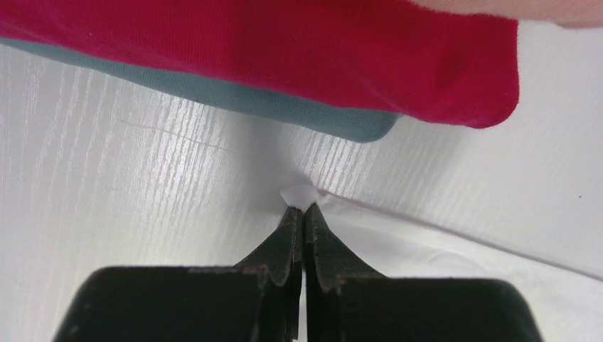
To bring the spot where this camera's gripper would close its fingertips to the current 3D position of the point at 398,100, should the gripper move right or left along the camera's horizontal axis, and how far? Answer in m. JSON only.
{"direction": "right", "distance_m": 0.028}

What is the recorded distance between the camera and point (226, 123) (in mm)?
133

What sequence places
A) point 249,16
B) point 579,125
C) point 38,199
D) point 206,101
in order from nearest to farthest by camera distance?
point 249,16 < point 206,101 < point 38,199 < point 579,125

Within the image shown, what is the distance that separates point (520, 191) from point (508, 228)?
0.02 metres

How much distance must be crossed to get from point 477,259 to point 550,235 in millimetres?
49

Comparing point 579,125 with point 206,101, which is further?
point 579,125

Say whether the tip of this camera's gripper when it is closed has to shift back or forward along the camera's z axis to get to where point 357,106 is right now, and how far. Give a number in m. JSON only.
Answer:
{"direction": "back", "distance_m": 0.051}

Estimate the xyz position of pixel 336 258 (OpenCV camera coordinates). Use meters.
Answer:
(0.008, 0.023, 0.083)

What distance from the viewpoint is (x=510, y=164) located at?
0.16 meters

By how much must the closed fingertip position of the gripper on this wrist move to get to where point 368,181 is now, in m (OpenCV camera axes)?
(0.032, -0.014, 0.005)

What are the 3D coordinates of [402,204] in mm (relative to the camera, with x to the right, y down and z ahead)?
(51, 16, 163)

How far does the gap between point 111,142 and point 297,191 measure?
84mm

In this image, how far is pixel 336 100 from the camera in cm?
9.5

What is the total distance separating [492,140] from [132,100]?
0.558ft

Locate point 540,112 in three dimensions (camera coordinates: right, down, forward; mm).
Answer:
(120, -31, 155)

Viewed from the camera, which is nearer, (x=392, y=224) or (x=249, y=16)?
(x=249, y=16)

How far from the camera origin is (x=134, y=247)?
5.83 inches

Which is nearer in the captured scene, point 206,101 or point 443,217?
point 206,101

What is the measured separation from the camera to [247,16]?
75mm

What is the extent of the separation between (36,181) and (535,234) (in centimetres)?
26.3

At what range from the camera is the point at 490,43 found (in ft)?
0.28

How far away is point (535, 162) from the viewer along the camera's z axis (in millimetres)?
166

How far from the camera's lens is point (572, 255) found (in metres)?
0.20

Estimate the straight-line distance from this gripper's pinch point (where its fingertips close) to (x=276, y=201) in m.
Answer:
0.01

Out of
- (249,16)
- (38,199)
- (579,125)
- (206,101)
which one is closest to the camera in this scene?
(249,16)

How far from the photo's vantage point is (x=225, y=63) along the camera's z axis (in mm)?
82

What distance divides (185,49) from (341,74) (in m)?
0.04
